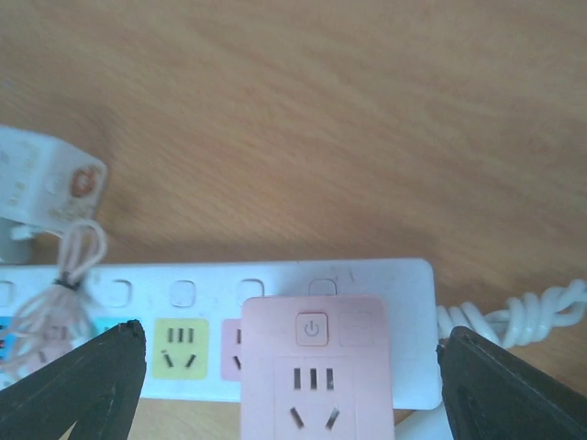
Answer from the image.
Q1. Compute the depth of point column 260, row 412 in camera coordinates. (in centimeters) Roughly is fine.
A1. 14

Q2. How far away from the viewer does point column 266, row 425 sit? (in centimeters) Roughly is fine.
A2. 14

Q3. Let me know the depth of point column 197, row 372. (in centimeters) Roughly is fine.
A3. 20

Q4. For this image, determine the depth of point column 72, row 291. (in centimeters) Roughly is fine.
A4. 22

Q5. Compute the depth of point column 276, row 247 in camera coordinates. (in centimeters) Roughly is fine.
A5. 24

